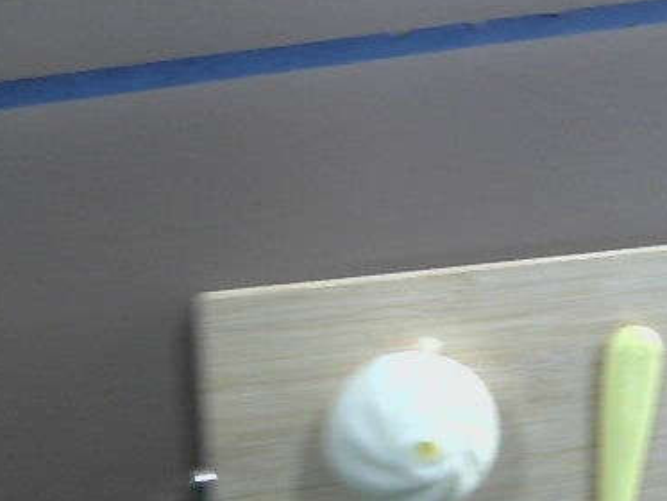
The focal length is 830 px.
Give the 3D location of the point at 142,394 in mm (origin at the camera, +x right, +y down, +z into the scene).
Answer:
(-71, 54, 309)

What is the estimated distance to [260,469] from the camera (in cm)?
29.9

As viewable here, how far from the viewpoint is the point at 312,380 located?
0.995 ft

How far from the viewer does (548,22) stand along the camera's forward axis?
13.36 inches

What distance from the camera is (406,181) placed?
32.7cm

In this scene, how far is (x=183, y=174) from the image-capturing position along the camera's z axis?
0.32 m

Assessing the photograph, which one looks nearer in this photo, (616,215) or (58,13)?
(58,13)

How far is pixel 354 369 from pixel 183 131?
0.11 m

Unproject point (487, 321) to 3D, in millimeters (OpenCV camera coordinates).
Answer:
(58, 27, 313)

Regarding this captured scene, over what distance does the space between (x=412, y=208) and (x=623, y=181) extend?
8.9 cm

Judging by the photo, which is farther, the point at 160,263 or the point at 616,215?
the point at 616,215

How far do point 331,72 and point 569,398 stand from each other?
156mm

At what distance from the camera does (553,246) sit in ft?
1.09

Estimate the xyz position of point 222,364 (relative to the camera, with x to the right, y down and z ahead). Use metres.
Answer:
(-0.040, 0.041, 0.300)

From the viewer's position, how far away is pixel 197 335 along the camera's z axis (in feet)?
1.03

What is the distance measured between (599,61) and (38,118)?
0.721 feet

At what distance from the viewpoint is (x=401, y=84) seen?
12.98 inches

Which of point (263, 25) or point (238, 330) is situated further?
point (263, 25)

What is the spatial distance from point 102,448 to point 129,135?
11.6cm

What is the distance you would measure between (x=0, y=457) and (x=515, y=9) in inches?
10.26

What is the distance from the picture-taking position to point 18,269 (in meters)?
0.31
